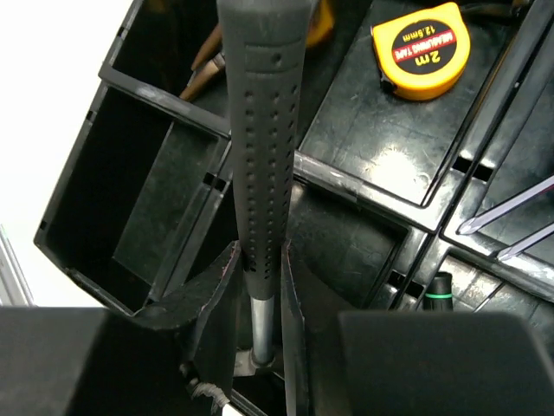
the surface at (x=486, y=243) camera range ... 151 millimetres
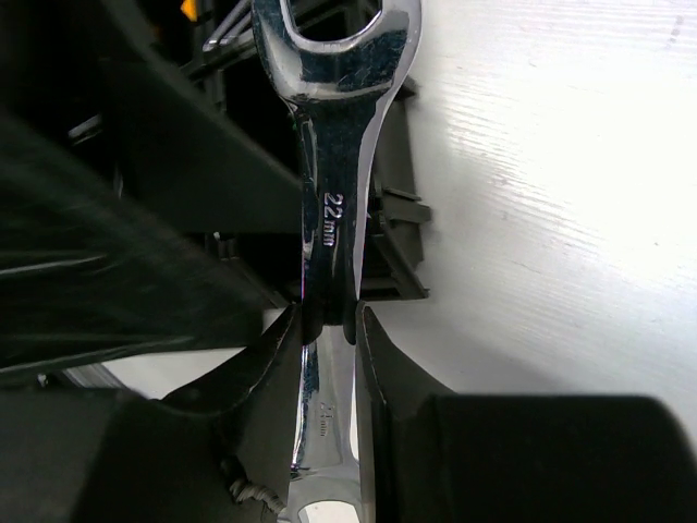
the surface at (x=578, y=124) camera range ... 249 millimetres
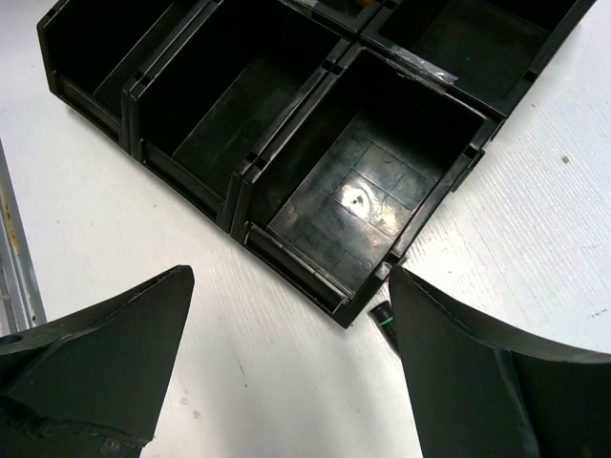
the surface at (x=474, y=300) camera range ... 300 millimetres
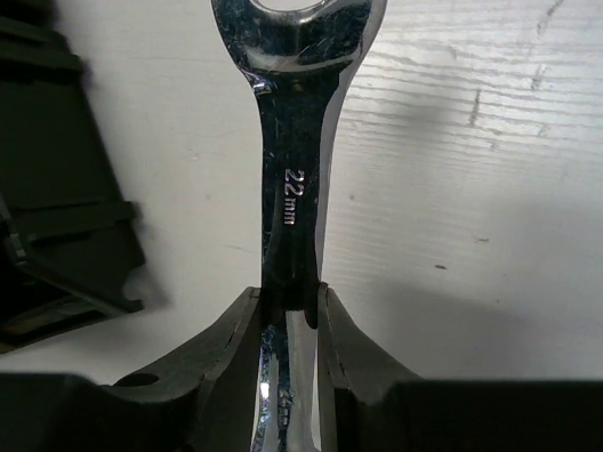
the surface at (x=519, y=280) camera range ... 186 millimetres
